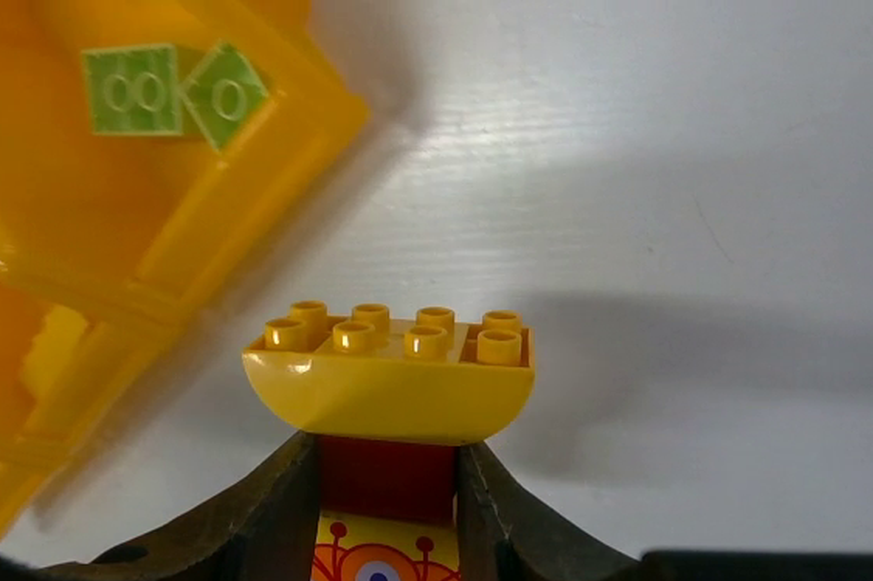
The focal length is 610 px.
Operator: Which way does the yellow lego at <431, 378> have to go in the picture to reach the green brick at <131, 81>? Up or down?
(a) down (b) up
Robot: (b)
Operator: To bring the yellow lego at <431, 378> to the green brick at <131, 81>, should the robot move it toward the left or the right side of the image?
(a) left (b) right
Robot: (a)
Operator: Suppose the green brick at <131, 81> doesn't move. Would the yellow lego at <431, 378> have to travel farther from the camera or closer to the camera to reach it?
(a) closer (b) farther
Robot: (b)
